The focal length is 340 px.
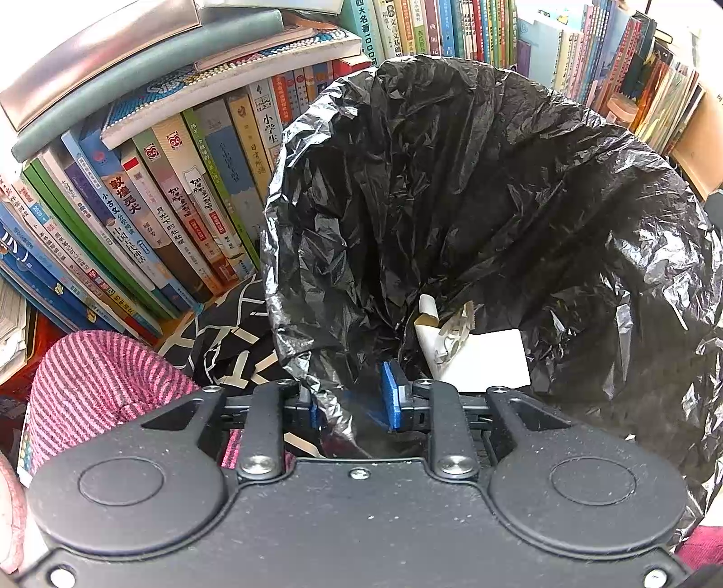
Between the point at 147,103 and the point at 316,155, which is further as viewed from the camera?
the point at 147,103

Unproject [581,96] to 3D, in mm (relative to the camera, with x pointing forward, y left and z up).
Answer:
(373, -344, 294)

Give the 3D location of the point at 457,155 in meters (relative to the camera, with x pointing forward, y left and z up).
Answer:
(0.234, -0.074, 0.099)

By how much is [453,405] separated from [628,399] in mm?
209

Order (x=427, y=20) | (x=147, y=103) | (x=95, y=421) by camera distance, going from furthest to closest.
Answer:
(x=427, y=20), (x=147, y=103), (x=95, y=421)

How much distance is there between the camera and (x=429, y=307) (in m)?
0.310

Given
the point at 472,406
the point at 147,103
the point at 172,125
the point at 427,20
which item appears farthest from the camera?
the point at 427,20

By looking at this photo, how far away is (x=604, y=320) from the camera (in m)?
0.220

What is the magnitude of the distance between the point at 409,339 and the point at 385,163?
0.548 ft

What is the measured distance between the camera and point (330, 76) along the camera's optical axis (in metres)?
0.228

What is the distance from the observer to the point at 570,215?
0.239m

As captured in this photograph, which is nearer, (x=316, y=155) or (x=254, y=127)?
(x=316, y=155)

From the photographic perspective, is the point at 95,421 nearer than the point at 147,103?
Yes

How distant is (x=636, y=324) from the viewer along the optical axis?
0.186 metres

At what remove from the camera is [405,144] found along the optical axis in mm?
208

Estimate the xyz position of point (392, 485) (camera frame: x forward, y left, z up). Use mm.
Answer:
(51, -6, -35)

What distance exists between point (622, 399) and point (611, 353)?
0.039m

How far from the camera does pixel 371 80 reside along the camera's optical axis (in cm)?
15.8

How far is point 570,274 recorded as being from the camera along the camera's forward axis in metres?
0.258

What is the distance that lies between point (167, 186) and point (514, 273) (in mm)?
325

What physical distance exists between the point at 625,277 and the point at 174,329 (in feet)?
1.472

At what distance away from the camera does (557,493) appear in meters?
0.043

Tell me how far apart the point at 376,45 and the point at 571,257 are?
0.253m
